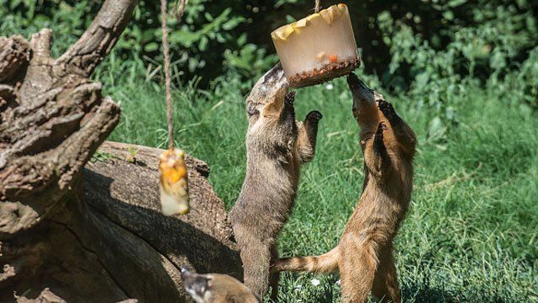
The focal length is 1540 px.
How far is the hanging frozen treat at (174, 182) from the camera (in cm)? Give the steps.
Opposite edges: (171, 148), (175, 215)
Physical size ≈ 30.5 cm
Apparent size = √((175 - 171)² + (215 - 148)²) = 67 px
Distance from the camera = focal length × physical size / apparent size = 1540 × 30.5 / 67 = 701.0 cm
